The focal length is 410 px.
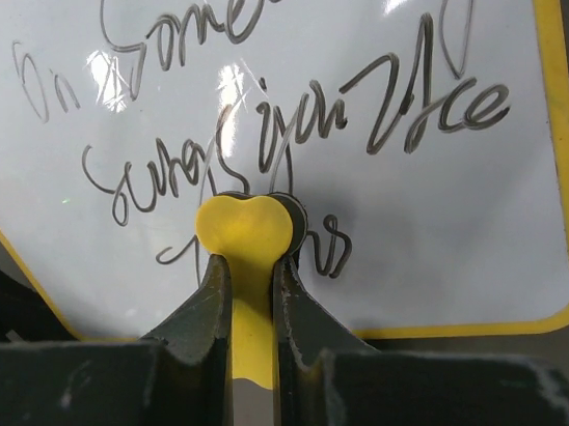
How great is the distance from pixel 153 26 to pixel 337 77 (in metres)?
0.074

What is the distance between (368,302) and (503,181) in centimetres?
7.6

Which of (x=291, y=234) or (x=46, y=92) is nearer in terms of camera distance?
(x=291, y=234)

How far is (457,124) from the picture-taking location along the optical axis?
0.146 m

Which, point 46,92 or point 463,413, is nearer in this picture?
point 463,413

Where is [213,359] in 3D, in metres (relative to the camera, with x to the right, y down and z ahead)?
(-0.012, 0.025, 0.068)

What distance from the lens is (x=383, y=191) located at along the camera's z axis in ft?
0.540

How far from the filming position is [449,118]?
0.479ft

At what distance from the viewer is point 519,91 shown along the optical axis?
0.137m

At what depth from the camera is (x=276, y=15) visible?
5.58 inches

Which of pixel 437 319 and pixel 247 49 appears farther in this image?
pixel 437 319

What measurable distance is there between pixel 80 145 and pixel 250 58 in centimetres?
9.7

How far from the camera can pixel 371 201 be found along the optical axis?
16.8 centimetres

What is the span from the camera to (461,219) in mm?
160

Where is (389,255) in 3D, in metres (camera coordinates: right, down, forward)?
(0.045, 0.018, 0.176)

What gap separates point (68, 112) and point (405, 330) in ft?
0.607

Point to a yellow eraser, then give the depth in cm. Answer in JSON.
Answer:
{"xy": [244, 229], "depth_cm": 13.6}

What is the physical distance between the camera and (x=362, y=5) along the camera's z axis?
0.441 feet
